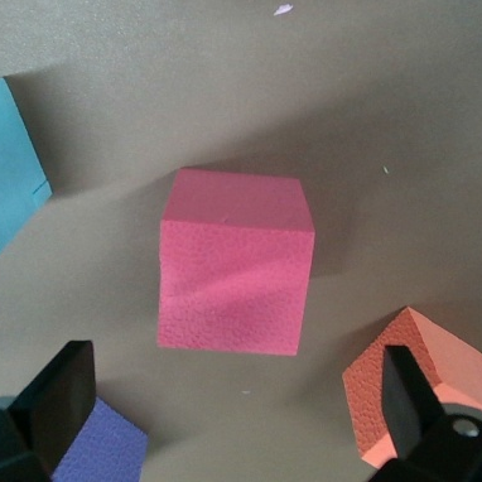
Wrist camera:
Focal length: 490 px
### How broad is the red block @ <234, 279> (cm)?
5.9 centimetres

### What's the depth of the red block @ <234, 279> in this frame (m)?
0.195 metres

